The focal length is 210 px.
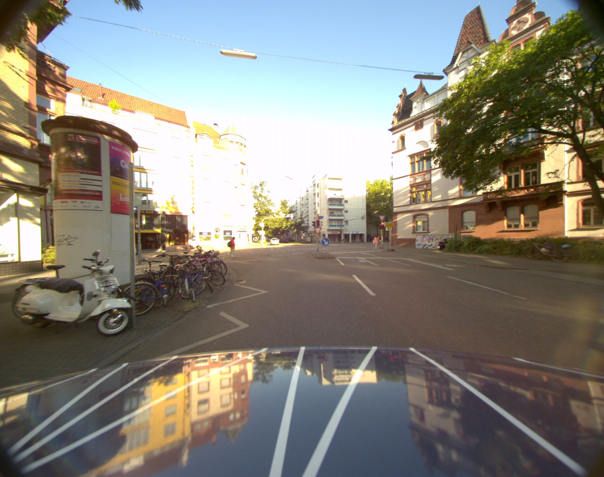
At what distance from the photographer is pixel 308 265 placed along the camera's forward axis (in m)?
12.2

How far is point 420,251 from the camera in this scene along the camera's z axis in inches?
826

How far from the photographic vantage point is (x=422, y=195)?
90.8 feet

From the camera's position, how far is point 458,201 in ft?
78.9

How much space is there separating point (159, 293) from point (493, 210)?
2851cm

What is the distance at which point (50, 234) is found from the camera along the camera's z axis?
4541 millimetres

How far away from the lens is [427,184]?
27.0m

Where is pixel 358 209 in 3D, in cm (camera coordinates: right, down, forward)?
(1559, -865, 5940)

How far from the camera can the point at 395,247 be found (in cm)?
2731

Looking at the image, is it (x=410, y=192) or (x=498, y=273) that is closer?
(x=498, y=273)

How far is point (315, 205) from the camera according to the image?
64.7 meters

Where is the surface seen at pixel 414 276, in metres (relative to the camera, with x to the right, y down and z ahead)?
(4.56, 1.47, 8.69)

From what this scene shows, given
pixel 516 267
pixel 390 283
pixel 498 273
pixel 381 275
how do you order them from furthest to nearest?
pixel 516 267, pixel 498 273, pixel 381 275, pixel 390 283

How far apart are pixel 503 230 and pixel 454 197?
5.73 metres

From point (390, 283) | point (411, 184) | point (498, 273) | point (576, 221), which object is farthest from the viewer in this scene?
point (411, 184)

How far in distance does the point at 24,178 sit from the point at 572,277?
2154 centimetres

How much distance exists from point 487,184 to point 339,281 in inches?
756

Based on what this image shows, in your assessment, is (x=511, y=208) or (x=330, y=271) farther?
(x=511, y=208)

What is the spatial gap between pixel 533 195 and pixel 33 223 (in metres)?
32.7

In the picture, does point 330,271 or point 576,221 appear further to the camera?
point 576,221

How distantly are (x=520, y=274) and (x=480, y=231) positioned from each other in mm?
16298

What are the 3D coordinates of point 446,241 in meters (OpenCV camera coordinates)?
(12.90, 0.10, 19.05)

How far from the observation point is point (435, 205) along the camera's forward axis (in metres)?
26.1
